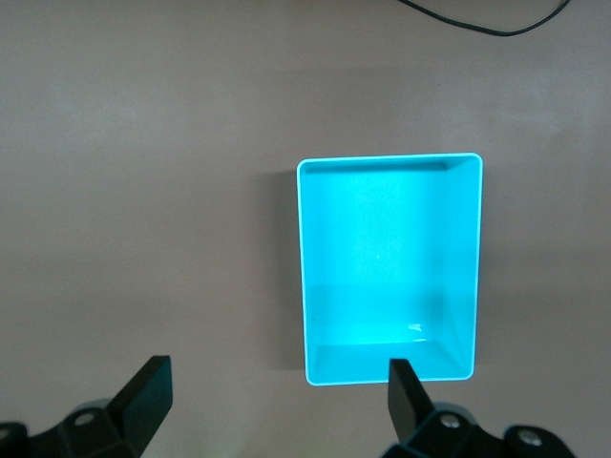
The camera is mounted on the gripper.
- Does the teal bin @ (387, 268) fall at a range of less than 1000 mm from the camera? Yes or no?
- Yes.
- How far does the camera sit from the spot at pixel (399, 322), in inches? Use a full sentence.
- The spot at pixel (399, 322) has a depth from the camera of 24.4 in.
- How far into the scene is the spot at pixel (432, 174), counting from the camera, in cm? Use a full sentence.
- Along the camera's viewing axis, the spot at pixel (432, 174) is 57.6 cm out.
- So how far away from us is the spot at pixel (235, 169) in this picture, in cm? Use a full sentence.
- The estimated depth of the spot at pixel (235, 169) from the camera is 57.4 cm.
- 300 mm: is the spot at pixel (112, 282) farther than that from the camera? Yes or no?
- Yes.
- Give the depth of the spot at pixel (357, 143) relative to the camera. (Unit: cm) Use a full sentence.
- The z-distance from the camera to the spot at pixel (357, 143) is 56.7 cm.
